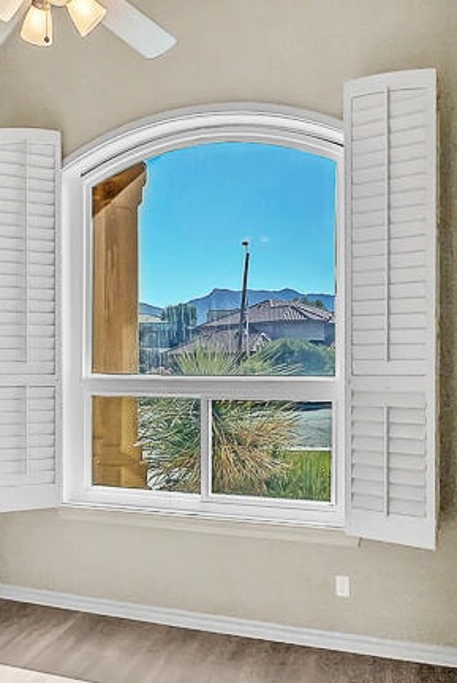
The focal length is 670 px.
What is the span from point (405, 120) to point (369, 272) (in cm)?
67

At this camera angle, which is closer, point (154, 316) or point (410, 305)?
point (410, 305)

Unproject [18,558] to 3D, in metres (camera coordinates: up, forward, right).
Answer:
(-1.29, 3.78, -1.25)

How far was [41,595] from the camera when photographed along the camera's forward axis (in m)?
3.71

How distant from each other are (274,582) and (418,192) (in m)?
1.98

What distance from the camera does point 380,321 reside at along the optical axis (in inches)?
123

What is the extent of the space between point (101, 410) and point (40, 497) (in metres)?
0.61

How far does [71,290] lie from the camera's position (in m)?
3.87

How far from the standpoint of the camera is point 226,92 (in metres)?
3.58

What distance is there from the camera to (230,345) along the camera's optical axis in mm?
3662

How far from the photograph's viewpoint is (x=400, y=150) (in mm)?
3133

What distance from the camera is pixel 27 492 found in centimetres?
357

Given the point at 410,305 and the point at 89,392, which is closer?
the point at 410,305

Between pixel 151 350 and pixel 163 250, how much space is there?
1.84 ft

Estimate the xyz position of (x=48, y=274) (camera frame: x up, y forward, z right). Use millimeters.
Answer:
(368, 3692, -1008)

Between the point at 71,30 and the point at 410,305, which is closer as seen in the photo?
the point at 410,305

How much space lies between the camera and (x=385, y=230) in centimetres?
313

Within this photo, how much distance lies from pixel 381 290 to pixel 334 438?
0.83m

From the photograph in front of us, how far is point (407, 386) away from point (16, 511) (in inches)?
88.2

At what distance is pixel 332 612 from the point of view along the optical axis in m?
3.29

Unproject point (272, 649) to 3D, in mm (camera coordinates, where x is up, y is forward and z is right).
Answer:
(-1524, 3228, 218)
